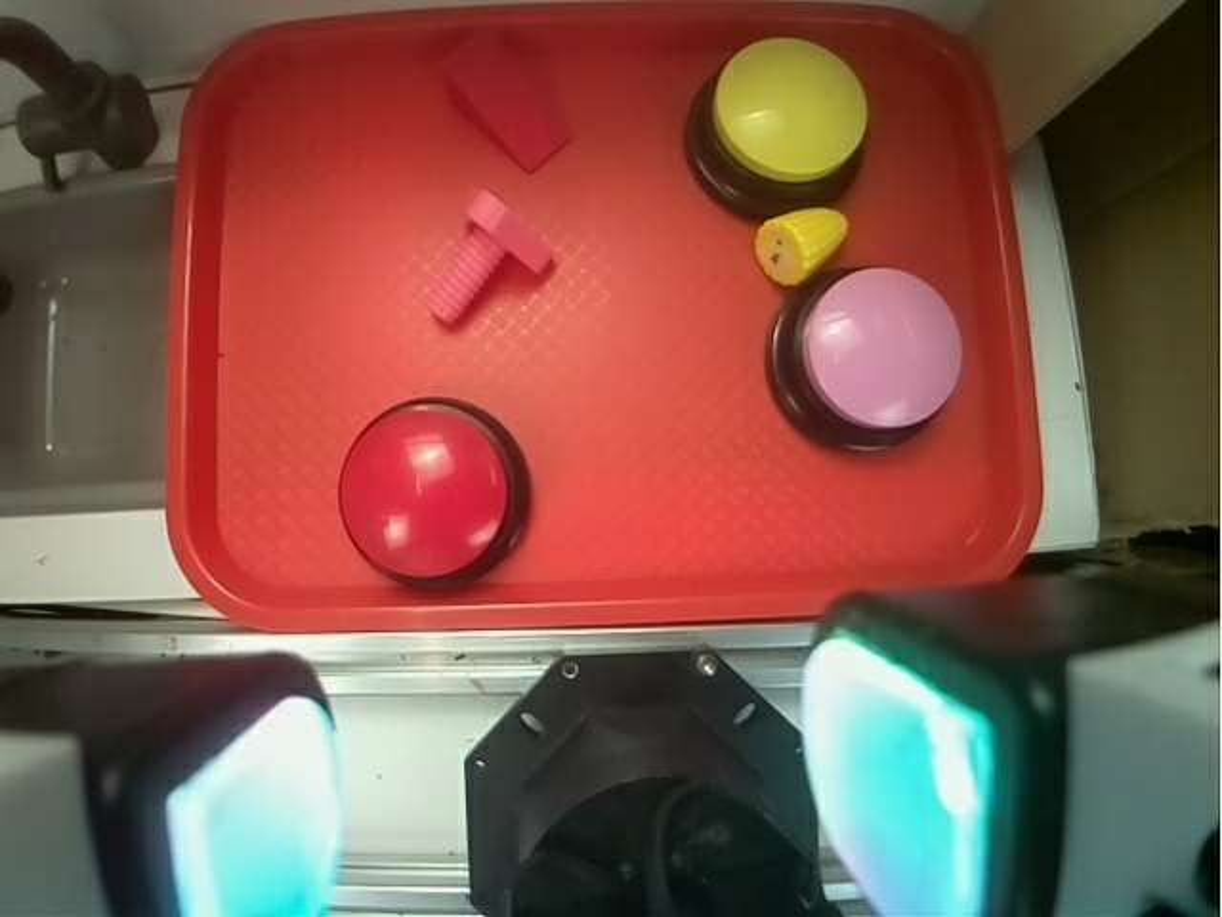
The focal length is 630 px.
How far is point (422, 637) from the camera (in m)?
0.283
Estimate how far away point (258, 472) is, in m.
0.291
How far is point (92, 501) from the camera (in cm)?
29.5
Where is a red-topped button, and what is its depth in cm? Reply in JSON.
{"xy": [434, 488], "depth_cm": 25.7}
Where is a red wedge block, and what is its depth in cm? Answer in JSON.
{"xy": [505, 96], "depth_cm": 30.1}
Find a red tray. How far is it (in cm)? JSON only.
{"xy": [629, 516], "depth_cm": 29.4}
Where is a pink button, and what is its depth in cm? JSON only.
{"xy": [875, 352], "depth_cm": 27.1}
